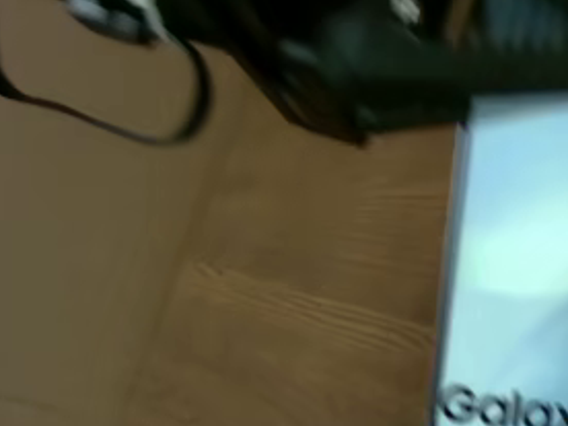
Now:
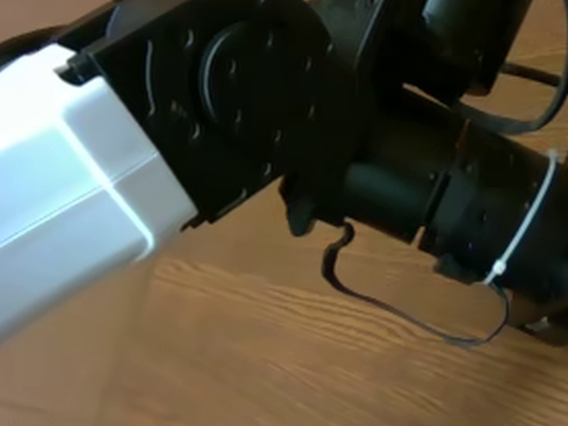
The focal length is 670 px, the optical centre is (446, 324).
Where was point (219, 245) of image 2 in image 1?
[243, 249]
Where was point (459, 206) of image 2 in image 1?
moved
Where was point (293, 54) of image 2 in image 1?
moved
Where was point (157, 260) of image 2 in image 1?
[181, 262]
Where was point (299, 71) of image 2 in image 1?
moved
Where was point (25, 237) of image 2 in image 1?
moved
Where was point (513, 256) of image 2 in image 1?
moved
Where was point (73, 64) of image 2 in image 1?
moved
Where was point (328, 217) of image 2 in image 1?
moved
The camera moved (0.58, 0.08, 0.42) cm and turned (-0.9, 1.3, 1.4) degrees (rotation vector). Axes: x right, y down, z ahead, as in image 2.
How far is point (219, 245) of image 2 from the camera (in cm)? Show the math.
Match in image 1: (243, 249)
Lens distortion: small
Without the rotation = (243, 249) rotated by (0.9, -1.3, -1.4) degrees = (224, 243)
Disparity in x = 224 - 219 = 5 px, too small to triangulate
Depth by eye ≈ 75.8 cm
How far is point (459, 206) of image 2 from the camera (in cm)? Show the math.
Match in image 1: it moved, so can't triangulate
Depth by eye ≈ 25.0 cm
